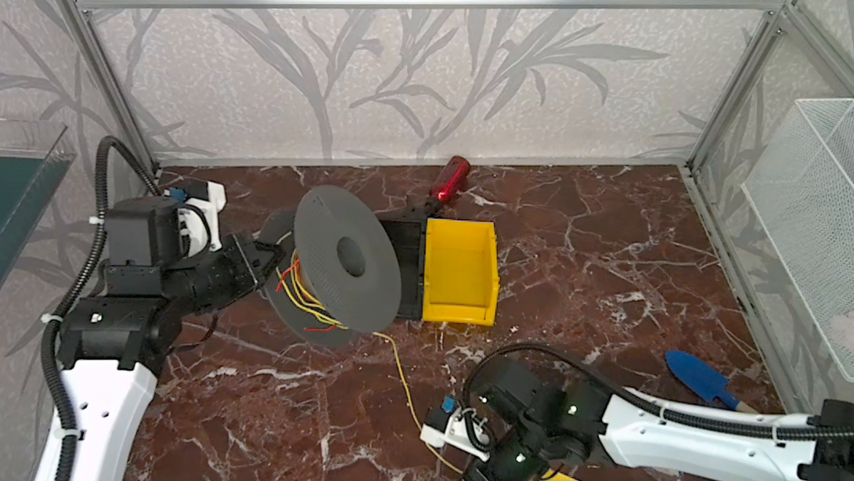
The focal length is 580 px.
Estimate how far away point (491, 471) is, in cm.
68.8
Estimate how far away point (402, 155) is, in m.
1.275
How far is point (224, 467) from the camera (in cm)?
84.5
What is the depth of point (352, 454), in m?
0.854
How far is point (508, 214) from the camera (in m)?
1.158
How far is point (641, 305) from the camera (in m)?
1.019
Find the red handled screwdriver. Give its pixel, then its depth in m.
(455, 175), 1.167 m
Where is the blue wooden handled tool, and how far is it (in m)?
(704, 381), 0.924 m
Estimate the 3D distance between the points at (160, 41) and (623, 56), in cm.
86.1
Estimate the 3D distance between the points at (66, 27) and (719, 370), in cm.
123.2
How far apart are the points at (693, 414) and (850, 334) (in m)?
0.387
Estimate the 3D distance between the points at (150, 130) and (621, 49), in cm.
95.3
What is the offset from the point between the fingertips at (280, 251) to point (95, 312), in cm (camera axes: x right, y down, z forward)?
-10.8, 3.5, -23.8
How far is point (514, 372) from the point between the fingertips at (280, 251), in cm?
31.8
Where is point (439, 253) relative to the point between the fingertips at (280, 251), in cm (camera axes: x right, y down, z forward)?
22.5, 2.6, 34.9
